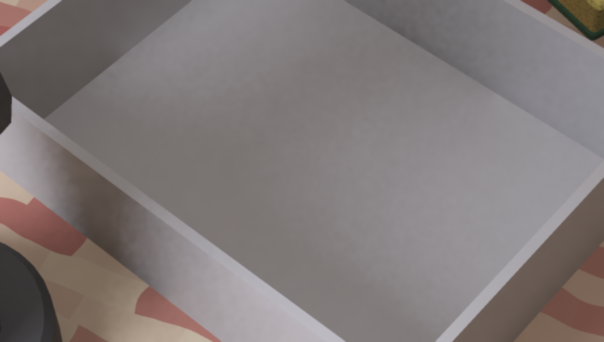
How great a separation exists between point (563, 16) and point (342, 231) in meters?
0.192

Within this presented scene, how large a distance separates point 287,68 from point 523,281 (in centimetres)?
20.7

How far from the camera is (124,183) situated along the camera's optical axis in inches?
25.44

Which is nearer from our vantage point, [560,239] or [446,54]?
[560,239]

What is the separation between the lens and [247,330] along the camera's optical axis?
25.47 inches

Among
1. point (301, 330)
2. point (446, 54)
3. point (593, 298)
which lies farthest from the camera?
point (446, 54)

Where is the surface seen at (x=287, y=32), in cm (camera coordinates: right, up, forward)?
(-0.8, 7.6, 79.3)

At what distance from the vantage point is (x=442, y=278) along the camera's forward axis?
2.276ft

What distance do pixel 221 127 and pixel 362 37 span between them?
98mm

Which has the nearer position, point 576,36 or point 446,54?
point 576,36

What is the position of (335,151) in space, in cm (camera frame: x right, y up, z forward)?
(1.7, 1.0, 74.2)

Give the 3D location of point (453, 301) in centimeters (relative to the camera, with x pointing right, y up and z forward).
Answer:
(7.2, -6.2, 68.6)

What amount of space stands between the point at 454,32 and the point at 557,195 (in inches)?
4.07

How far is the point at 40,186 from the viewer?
0.714 meters

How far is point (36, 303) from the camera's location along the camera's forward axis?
651 millimetres

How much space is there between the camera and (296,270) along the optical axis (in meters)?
0.698

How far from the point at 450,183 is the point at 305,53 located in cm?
11.5

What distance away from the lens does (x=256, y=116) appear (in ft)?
2.484

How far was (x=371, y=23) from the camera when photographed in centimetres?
79.6

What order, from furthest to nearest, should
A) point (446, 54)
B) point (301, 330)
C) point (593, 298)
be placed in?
point (446, 54), point (593, 298), point (301, 330)

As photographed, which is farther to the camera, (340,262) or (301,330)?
(340,262)

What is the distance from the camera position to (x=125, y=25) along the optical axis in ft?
2.529

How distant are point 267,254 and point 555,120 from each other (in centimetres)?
16.7
